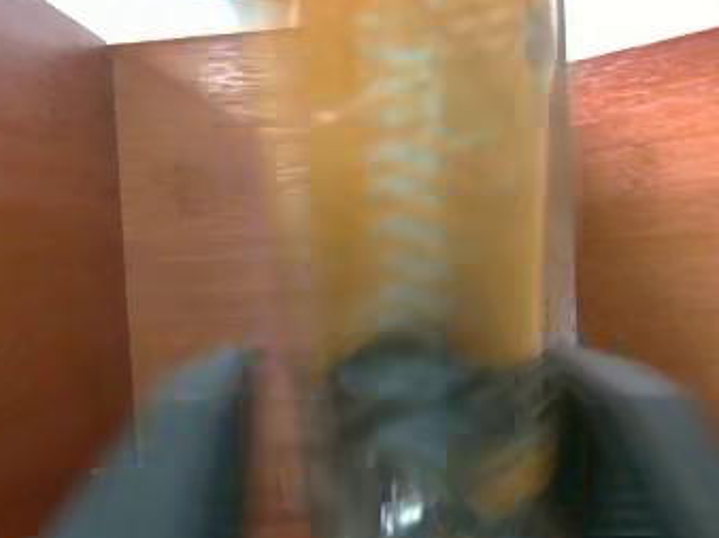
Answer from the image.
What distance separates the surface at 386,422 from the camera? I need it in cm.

7.4 centimetres

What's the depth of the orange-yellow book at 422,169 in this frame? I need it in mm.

71 millimetres

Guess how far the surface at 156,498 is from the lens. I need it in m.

0.066 metres

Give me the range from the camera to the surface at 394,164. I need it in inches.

2.8 inches

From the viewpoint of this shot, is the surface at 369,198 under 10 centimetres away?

Yes

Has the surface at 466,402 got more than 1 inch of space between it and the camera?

Yes

